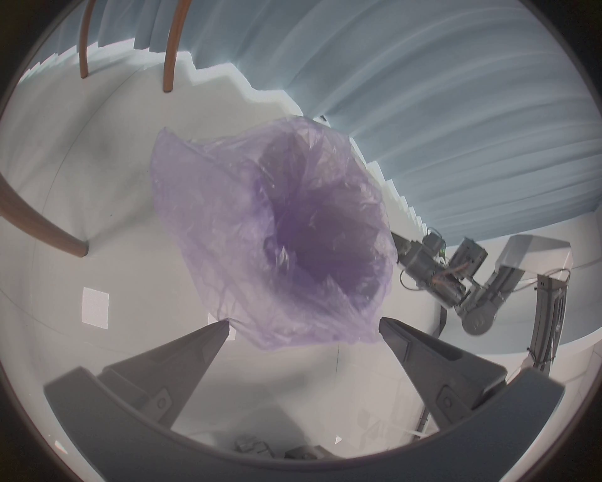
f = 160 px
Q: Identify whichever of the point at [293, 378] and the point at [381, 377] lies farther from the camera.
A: point at [381, 377]
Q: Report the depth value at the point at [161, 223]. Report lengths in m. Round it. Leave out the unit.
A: 0.24
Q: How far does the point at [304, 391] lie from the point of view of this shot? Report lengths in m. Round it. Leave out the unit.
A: 0.35
